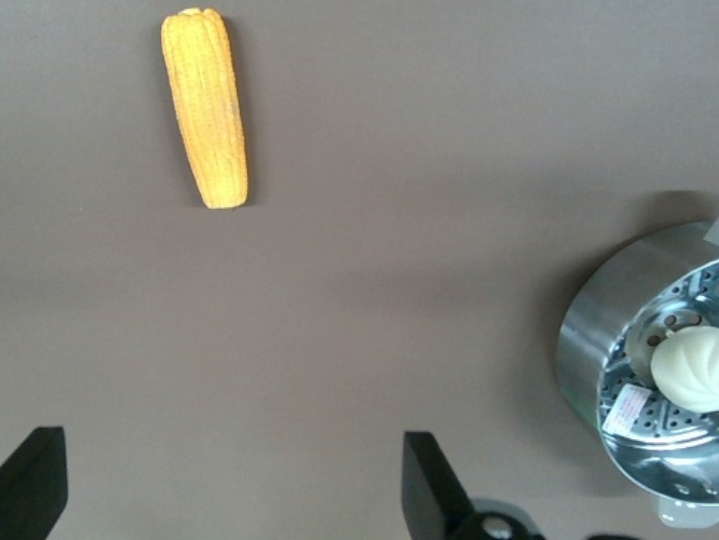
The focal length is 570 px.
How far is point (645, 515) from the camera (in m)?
0.601
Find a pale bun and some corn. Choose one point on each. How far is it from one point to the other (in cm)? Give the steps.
Pale bun: pixel (696, 366), depth ~ 50.3 cm
Corn: pixel (206, 107), depth ~ 43.3 cm
Gap across the image ~ 47.5 cm
Depth gap = 50.3 - 43.3 = 7.0 cm
Straight-line distance = sqrt(gap across the image**2 + depth gap**2) = sqrt(47.5**2 + 7.0**2) = 48.0 cm
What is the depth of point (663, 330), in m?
0.534
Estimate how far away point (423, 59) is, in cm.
46.4
